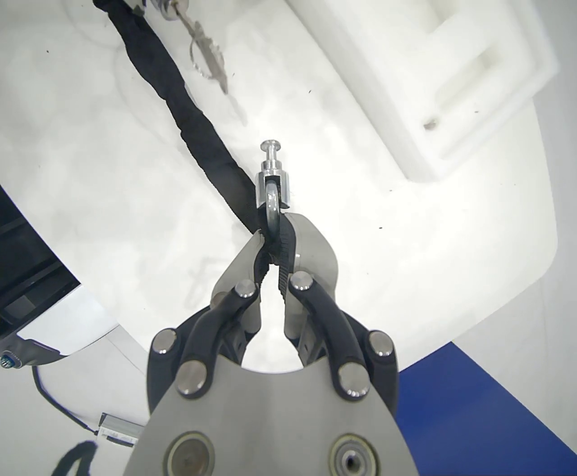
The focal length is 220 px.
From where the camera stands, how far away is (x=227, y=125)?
222mm

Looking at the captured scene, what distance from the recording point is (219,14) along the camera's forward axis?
0.194 meters

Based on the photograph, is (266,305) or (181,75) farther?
(266,305)

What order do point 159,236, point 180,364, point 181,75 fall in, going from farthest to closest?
point 159,236
point 181,75
point 180,364

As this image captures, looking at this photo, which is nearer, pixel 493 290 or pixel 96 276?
pixel 96 276

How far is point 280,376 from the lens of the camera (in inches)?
2.39

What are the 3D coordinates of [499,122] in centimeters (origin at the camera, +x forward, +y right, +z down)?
(20.7, 23.5, -11.6)

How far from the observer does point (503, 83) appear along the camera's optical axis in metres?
0.201

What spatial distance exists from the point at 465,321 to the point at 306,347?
384 mm

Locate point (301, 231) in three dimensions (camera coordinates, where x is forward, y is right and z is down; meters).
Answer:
(0.108, 0.010, 0.001)

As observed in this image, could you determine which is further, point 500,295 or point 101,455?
point 101,455

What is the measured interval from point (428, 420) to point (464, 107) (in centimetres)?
42.5

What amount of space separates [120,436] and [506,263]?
1.724 metres

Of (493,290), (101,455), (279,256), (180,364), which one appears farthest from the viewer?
(101,455)

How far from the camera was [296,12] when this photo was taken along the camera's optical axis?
19.5 centimetres

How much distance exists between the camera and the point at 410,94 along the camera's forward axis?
0.200 m

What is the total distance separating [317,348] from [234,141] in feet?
0.698

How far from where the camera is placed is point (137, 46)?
0.610 ft

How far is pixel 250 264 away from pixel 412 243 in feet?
0.847

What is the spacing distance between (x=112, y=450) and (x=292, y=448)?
76.92 inches

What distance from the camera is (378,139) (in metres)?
0.239

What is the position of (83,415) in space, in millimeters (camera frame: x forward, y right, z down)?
(1067, -1074, 1013)

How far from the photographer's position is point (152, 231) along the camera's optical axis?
24.4 centimetres
